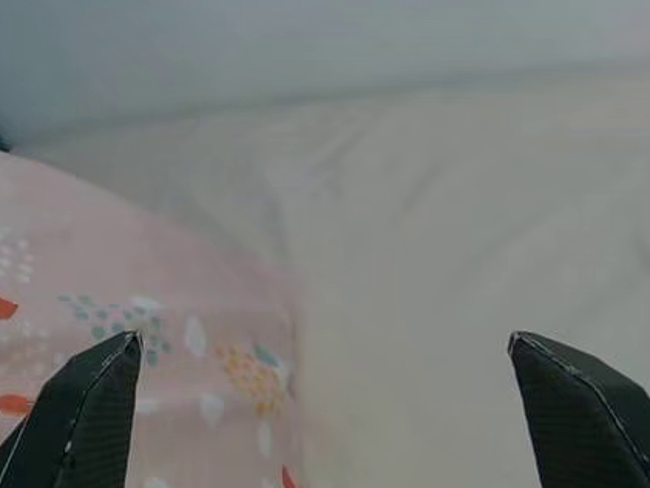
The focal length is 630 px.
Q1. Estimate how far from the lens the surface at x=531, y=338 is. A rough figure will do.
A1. 4 inches.

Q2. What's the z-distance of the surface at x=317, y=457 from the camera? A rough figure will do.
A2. 19 inches.

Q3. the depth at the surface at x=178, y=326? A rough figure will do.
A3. 13 inches.

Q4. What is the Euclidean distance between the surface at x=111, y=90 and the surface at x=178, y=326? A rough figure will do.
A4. 28 inches.

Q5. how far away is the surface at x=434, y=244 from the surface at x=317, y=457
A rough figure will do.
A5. 10 inches.

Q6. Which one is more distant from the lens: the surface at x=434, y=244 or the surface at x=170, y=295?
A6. The surface at x=434, y=244.

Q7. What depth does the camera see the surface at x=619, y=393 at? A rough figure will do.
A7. 4 inches.

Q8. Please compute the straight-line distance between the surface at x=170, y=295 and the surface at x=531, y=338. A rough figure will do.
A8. 11 inches.

